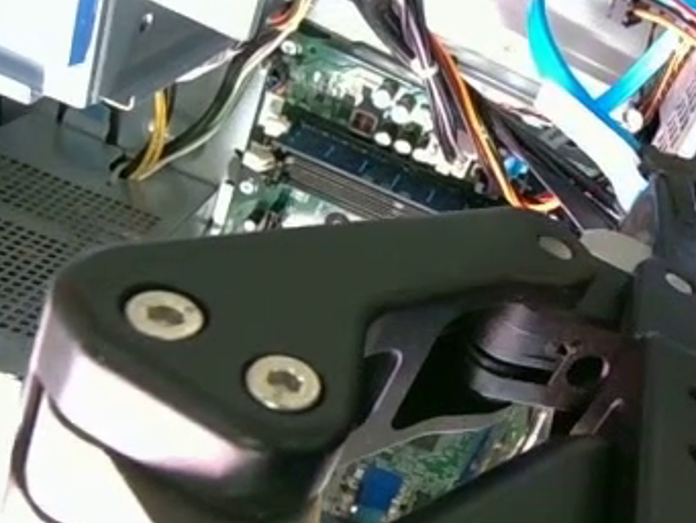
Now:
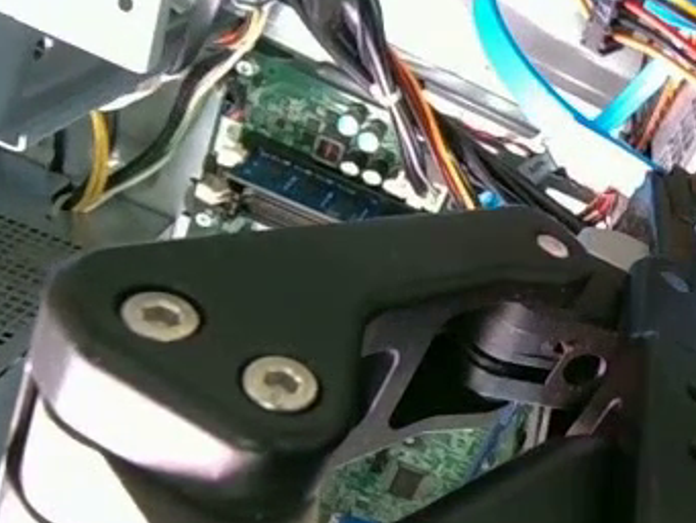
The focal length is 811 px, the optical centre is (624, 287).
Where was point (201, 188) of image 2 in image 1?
[247, 157]
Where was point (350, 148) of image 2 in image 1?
[383, 120]
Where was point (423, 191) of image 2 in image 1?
[452, 157]
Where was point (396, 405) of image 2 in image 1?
on the gripper
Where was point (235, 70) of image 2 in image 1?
[280, 49]
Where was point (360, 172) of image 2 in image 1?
[392, 142]
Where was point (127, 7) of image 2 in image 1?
out of view
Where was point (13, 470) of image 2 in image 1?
on the gripper
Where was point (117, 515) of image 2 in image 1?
on the gripper
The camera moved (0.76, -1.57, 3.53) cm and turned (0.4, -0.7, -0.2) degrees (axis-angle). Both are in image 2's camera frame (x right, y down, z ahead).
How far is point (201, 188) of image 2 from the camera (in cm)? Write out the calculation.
Same point in image 1: (247, 157)
Lens distortion: small
With the camera's turn undone = (247, 157) rotated by (-0.4, 0.7, 0.2) degrees = (260, 162)
Parallax in x = 260 − 201 = 59 px
Pixels from centre = 260 − 624 = -364 px
Depth = (focal length × move right − pixels from centre × move ahead) / parallax = (811 × 0.76 − (-364) × 3.53) / 59 = (616.36 − (-1284.92)) / 59 = 1901.28 / 59 = 32.2 cm
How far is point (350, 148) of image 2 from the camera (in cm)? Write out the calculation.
Same point in image 1: (383, 120)
Lens distortion: small
With the camera's turn undone = (383, 120) rotated by (-0.4, 0.7, 0.2) degrees = (395, 126)
Parallax in x = 395 − 350 = 45 px
Pixels from centre = 395 − 624 = -229 px
Depth = (focal length × move right − pixels from centre × move ahead) / parallax = (811 × 0.76 − (-229) × 3.53) / 45 = (616.36 − (-808.37)) / 45 = 1424.73 / 45 = 31.7 cm
